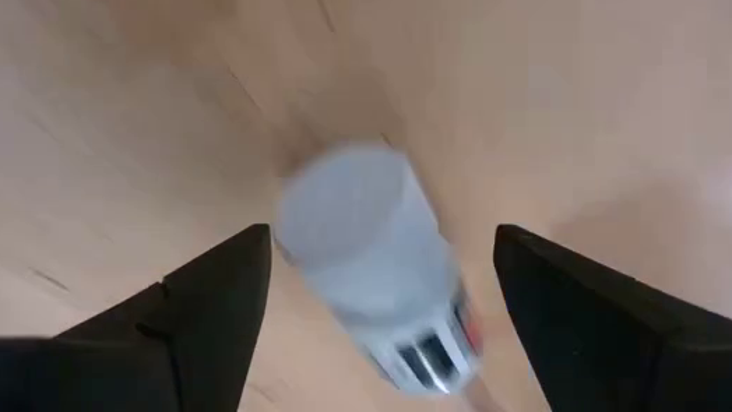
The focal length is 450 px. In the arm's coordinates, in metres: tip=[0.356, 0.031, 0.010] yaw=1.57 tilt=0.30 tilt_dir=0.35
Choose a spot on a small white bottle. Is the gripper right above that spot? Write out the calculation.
Small white bottle: at (370, 264)
Spot straight below the gripper: (387, 241)
Offset right in the image ≈ -0.006 m
Offset up in the image ≈ 0.003 m
Image right, in the arm's axes = (cos(yaw), sin(yaw)) = (cos(1.57), sin(1.57)) = (0.001, 1.000)
Image up, in the arm's axes = (-sin(yaw), cos(yaw)) = (-1.000, 0.001)
Move = offset right * image right + offset up * image up = -0.006 * (0.001, 1.000) + 0.003 * (-1.000, 0.001) = (-0.003, -0.006) m
New position = tip + move = (0.356, 0.031) + (-0.003, -0.006) = (0.353, 0.025) m
Distance to move = sqrt((-0.003)^2 + (-0.006)^2) = 0.007 m
Lined up (within 0.02 m)? 0.007 < 0.02, so yes
